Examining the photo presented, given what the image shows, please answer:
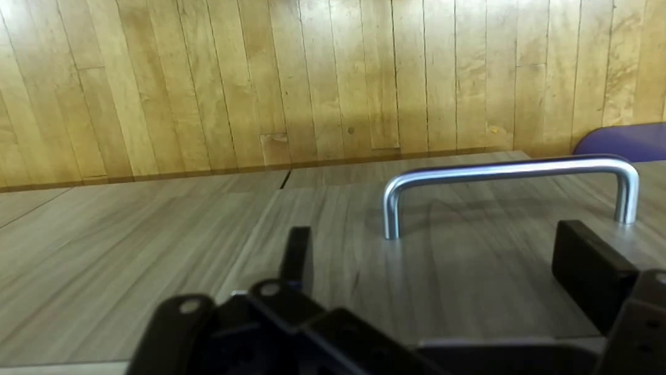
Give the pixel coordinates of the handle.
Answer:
[508, 170]

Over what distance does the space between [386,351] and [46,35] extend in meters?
1.10

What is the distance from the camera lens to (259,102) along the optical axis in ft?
3.12

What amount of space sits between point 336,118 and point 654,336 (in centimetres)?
87.9

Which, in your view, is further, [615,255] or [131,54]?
[131,54]

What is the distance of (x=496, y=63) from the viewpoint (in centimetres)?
88.5

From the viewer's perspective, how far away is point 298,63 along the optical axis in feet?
3.01

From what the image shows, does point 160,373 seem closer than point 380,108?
Yes

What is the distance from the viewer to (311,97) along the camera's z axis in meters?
0.94

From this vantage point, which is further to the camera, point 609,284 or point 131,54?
point 131,54

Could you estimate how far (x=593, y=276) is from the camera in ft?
0.44

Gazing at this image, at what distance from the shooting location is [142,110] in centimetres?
98.1

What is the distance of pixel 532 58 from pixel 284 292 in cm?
90.2

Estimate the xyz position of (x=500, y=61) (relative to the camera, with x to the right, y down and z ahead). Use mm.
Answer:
(328, -246, 883)

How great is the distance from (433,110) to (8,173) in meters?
0.95

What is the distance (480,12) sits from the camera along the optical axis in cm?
85.3

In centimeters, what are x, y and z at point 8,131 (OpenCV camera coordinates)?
(-70.9, -12.2, 102.4)

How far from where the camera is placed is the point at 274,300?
0.366 feet
